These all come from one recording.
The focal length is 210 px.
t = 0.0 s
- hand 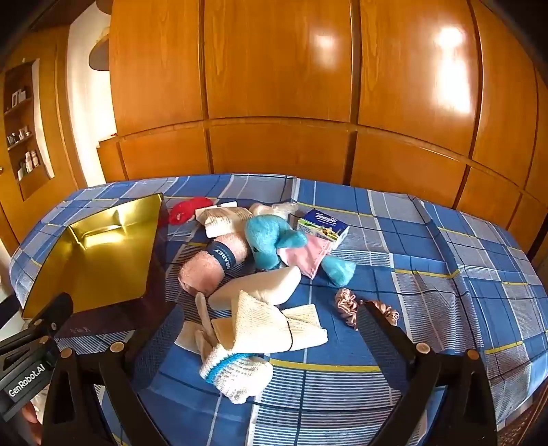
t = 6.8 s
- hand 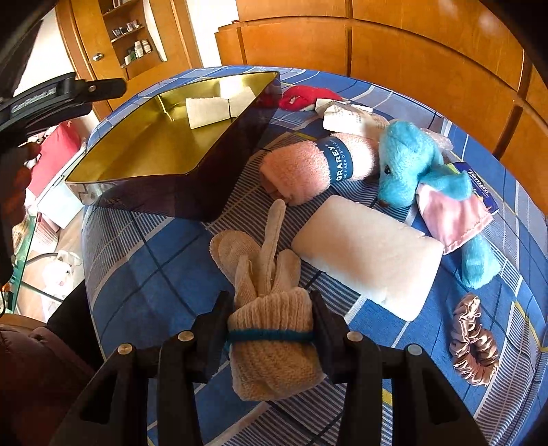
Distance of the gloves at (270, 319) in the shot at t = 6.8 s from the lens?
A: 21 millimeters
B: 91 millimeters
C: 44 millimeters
B
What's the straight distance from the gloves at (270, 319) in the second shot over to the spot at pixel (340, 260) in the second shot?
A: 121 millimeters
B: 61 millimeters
B
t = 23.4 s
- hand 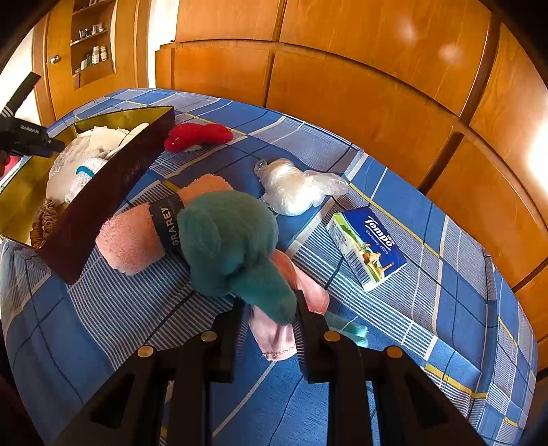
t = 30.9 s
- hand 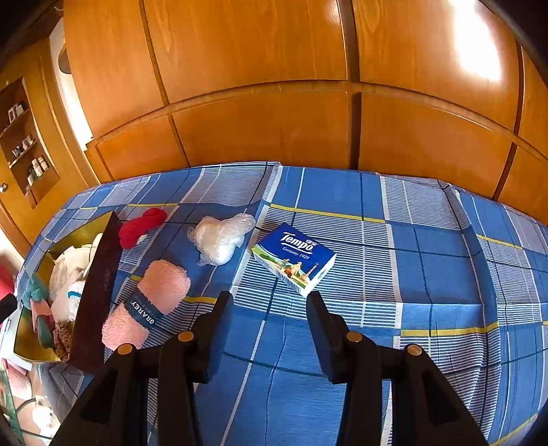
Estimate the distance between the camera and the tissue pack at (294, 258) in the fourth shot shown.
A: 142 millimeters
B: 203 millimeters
B
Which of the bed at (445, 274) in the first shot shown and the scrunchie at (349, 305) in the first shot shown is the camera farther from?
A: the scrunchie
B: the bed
B
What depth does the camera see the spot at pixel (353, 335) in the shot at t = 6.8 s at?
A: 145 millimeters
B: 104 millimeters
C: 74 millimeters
C
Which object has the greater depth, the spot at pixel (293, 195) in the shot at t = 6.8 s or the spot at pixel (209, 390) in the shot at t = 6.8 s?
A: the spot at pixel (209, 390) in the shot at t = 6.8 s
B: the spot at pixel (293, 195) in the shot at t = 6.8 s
B
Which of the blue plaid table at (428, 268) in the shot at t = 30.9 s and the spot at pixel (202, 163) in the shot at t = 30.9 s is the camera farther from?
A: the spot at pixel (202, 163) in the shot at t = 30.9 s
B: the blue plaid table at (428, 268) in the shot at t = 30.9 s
A
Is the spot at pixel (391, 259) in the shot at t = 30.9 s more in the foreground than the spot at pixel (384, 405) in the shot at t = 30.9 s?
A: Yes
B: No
B
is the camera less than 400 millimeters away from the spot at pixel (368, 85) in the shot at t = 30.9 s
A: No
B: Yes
B
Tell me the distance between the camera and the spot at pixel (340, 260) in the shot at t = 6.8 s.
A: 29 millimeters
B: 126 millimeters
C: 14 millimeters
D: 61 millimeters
B
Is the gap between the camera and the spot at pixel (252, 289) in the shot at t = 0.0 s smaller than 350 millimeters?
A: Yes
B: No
A
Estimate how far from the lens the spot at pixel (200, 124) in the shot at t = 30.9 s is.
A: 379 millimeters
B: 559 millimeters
A
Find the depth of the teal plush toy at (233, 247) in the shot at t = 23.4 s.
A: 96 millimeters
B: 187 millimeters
A
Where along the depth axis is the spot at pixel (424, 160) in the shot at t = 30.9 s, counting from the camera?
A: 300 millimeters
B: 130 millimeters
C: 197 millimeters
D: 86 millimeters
A
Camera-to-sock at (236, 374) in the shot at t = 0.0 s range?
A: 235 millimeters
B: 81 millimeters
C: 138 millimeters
C
